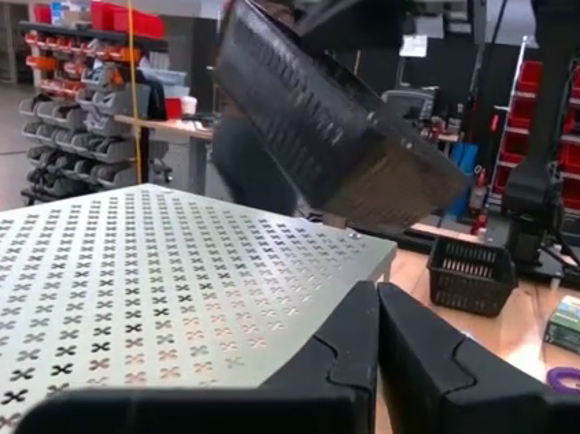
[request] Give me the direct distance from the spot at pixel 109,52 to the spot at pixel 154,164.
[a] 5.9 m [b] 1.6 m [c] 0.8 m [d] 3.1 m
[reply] [c]
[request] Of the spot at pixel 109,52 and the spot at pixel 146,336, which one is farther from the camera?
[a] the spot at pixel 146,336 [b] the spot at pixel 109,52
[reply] [b]
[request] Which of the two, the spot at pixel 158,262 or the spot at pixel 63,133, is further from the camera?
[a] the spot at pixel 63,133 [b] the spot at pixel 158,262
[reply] [a]
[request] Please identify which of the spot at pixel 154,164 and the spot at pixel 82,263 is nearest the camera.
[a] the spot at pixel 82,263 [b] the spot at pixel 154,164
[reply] [a]
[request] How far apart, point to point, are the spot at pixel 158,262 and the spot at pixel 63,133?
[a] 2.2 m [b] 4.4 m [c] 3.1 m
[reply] [c]
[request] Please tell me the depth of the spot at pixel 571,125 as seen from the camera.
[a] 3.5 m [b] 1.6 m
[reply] [a]
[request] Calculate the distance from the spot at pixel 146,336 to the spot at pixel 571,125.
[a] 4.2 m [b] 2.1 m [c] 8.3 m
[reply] [a]
